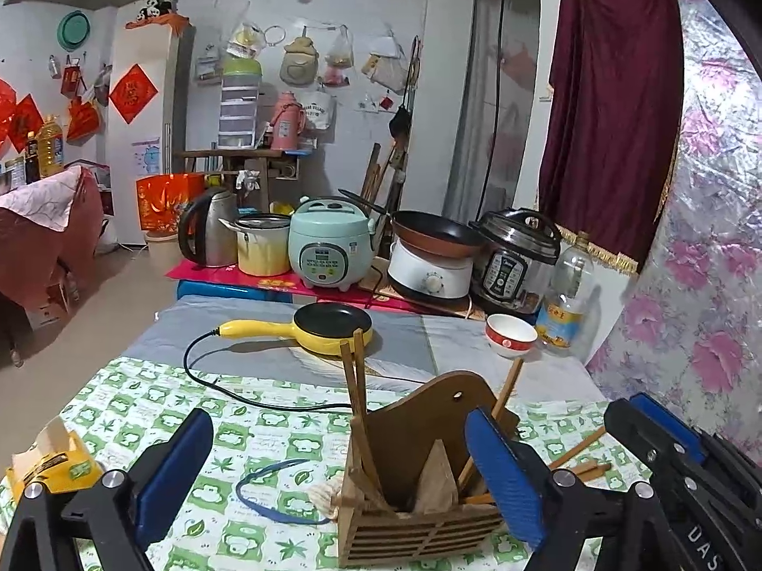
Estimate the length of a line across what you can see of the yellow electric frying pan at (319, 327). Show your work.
Physical span ≈ 26.1 cm
Edges: (231, 320), (373, 332)
Span in the image = √((373 - 231)² + (332 - 320)²) = 143 px
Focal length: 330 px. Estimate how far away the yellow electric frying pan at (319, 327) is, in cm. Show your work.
Distance from the camera = focal length × physical span / span in the image = 330 × 26.1 / 143 = 60.2 cm
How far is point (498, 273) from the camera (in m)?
0.759
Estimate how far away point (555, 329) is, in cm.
63.0
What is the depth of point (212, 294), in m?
0.831
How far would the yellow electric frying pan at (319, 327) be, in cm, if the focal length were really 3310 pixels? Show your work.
Distance from the camera = focal length × physical span / span in the image = 3310 × 26.1 / 143 = 604.1 cm
